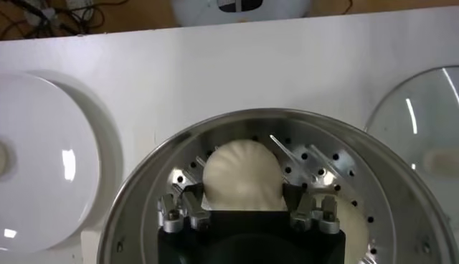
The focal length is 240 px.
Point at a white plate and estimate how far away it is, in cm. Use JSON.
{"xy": [43, 165], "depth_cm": 43.0}
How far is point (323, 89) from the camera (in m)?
0.389
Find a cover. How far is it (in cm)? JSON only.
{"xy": [423, 137], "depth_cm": 38.2}
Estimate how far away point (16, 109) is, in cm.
42.4
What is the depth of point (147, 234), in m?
0.263
